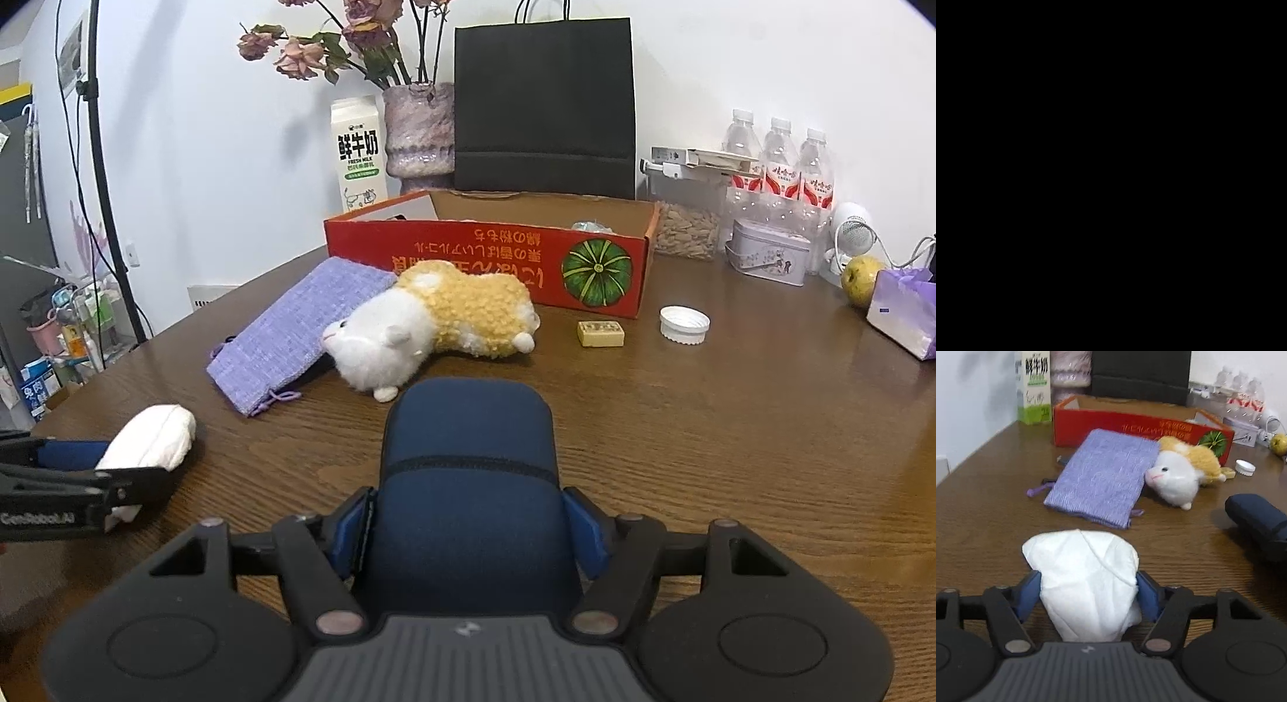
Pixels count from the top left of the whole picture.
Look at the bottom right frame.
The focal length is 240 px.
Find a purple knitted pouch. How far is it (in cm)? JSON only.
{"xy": [1102, 476], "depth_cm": 25.8}
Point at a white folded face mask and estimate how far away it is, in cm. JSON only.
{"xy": [1088, 566], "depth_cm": 14.8}
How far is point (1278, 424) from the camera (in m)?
0.571
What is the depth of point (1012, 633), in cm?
6.6
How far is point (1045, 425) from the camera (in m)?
0.552
